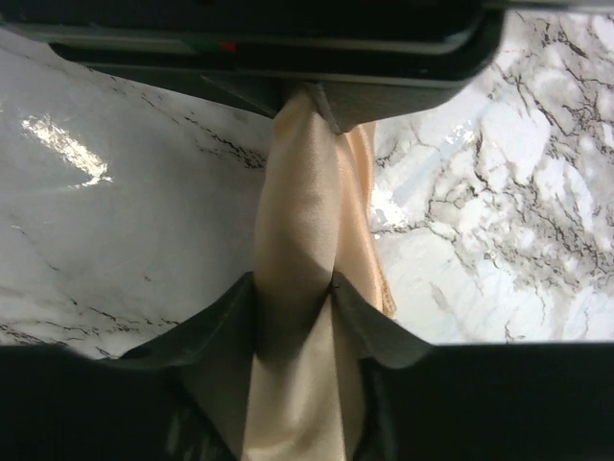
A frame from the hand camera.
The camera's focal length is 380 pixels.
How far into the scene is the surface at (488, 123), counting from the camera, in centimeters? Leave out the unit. 16.2
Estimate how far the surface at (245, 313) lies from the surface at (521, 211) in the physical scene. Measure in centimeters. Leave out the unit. 14.5
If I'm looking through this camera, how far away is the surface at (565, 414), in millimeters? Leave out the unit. 30
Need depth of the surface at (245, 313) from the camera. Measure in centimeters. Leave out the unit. 12.2
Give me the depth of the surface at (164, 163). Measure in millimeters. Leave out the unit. 130
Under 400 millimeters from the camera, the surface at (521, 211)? Yes.
